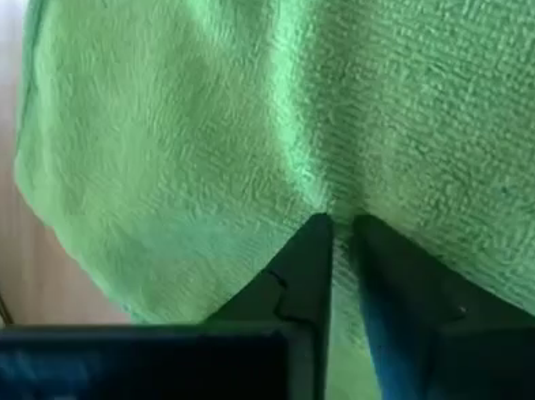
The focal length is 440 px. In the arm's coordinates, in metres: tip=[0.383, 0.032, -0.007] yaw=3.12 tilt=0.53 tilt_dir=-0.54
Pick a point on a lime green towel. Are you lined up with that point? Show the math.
Lime green towel: pixel (455, 72)
Going straight down, the gripper lands at: (349, 236)
Offset right in the picture: about 0.026 m
Offset up in the picture: about 0.039 m
Picture right, in the arm's axes = (cos(yaw), sin(yaw)) = (cos(3.12), sin(3.12)) = (-1.000, 0.022)
Picture up, in the arm's axes = (-sin(yaw), cos(yaw)) = (-0.022, -1.000)
Move = offset right * picture right + offset up * picture up = 0.026 * (-1.000, 0.022) + 0.039 * (-0.022, -1.000) = (-0.027, -0.038) m
Target = tip + move = (0.383, 0.032) + (-0.027, -0.038) = (0.356, -0.006) m
Length of the move = sqrt((-0.027)^2 + (-0.038)^2) = 0.047 m
Lined up (within 0.02 m)? 0.047 >= 0.02, so no
